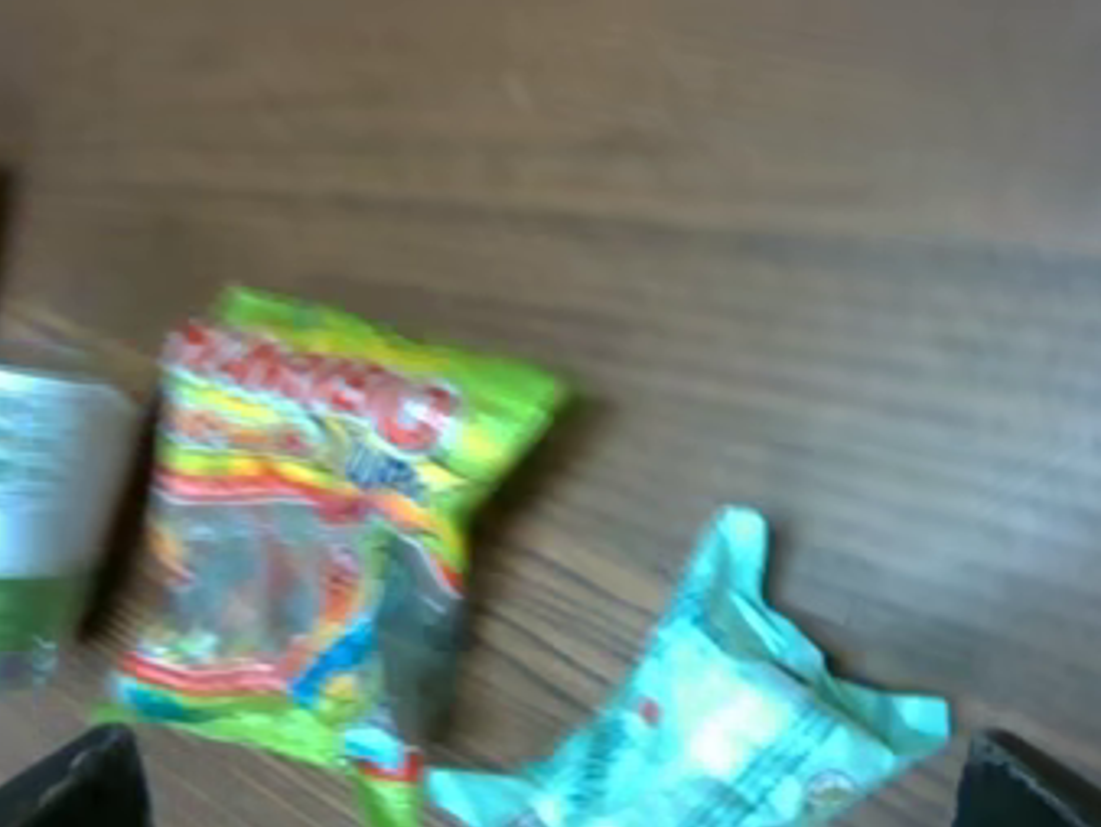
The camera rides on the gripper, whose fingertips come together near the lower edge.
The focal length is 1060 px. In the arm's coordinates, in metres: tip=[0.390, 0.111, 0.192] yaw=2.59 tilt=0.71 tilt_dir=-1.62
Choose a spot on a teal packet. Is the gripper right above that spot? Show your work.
Teal packet: at (737, 743)
Going straight down, the gripper lands at: (826, 666)
Gap right in the image ≈ -0.018 m
Gap up in the image ≈ -0.017 m
Image right, in the arm's axes = (cos(yaw), sin(yaw)) = (cos(2.59), sin(2.59)) = (-0.852, 0.524)
Image up, in the arm's axes = (-sin(yaw), cos(yaw)) = (-0.524, -0.852)
Move = gap right × image right + gap up × image up = -0.018 × (-0.852, 0.524) + (-0.017) × (-0.524, -0.852) = (0.024, 0.005) m
New position = tip + move = (0.390, 0.111) + (0.024, 0.005) = (0.414, 0.116) m
Length of the move = √(0.024² + 0.005²) = 0.025 m
Lined up (within 0.02 m)? 0.025 ≥ 0.02, so no
